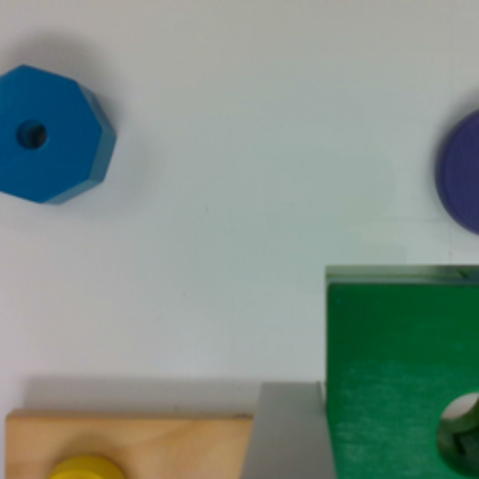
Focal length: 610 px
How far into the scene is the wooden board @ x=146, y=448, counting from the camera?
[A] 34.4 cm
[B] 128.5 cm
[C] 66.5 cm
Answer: [A]
